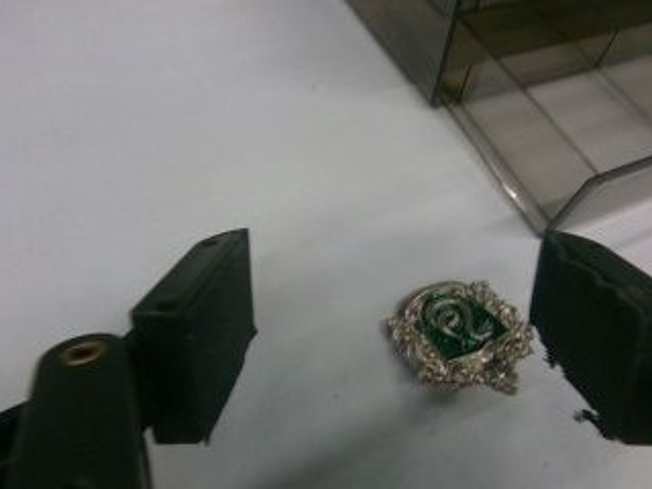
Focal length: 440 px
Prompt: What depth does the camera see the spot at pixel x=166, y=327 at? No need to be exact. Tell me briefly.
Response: Approximately 67 mm.

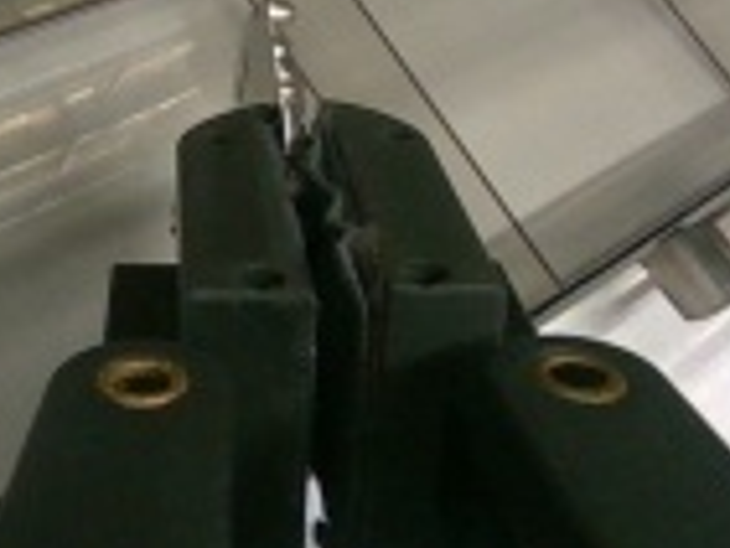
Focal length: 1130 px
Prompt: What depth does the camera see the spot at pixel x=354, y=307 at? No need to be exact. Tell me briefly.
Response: Approximately 81 mm.

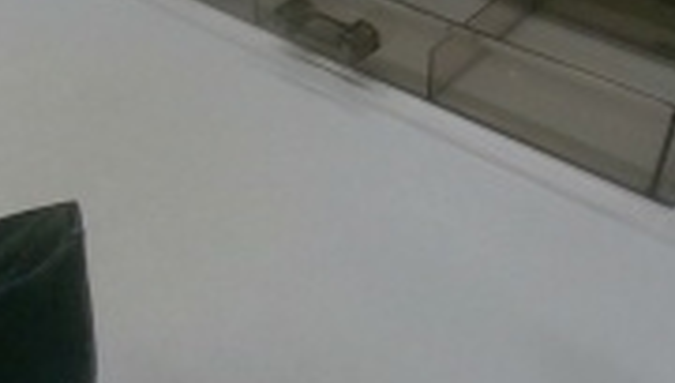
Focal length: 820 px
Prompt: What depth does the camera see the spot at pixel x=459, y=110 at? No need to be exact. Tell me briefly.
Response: Approximately 240 mm.

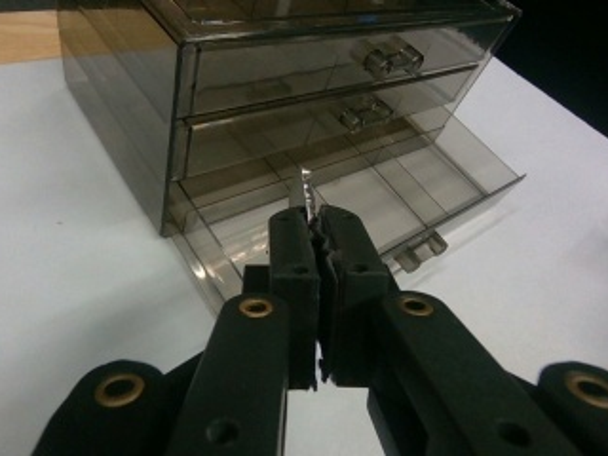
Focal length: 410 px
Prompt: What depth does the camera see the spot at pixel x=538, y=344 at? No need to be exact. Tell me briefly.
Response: Approximately 239 mm.

